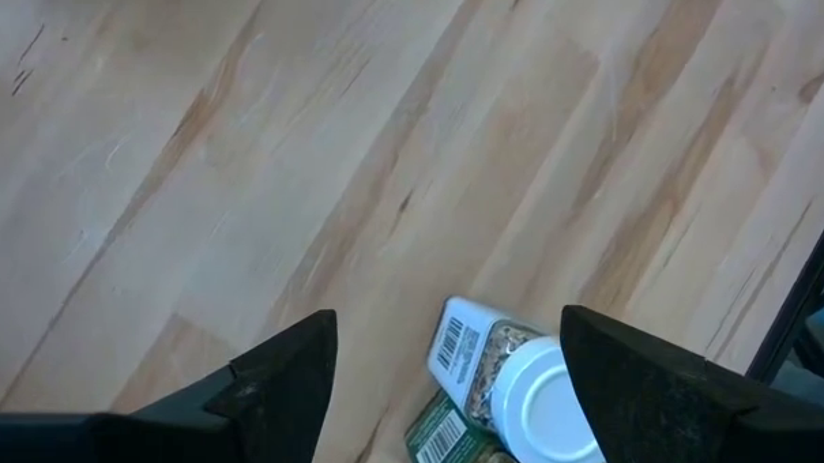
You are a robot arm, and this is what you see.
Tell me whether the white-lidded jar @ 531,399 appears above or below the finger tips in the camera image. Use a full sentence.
In the camera image, the white-lidded jar @ 531,399 is below the finger tips.

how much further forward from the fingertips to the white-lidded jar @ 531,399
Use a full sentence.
The remaining forward travel before the fingers are even with the white-lidded jar @ 531,399 is 22mm.

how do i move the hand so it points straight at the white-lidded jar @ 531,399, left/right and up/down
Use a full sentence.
You point straight at the white-lidded jar @ 531,399 after moving 31mm right and 40mm down.

